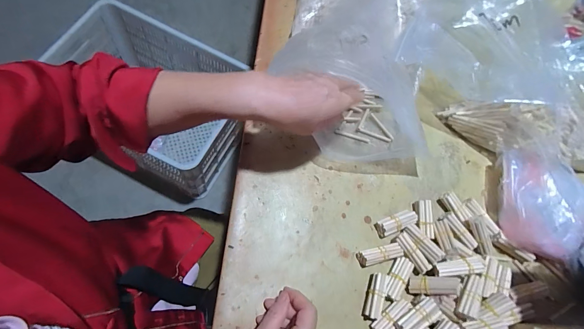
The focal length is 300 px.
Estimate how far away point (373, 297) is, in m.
0.376
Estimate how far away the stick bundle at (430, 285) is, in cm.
38.3
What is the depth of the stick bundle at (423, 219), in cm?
42.6
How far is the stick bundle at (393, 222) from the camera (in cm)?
42.2
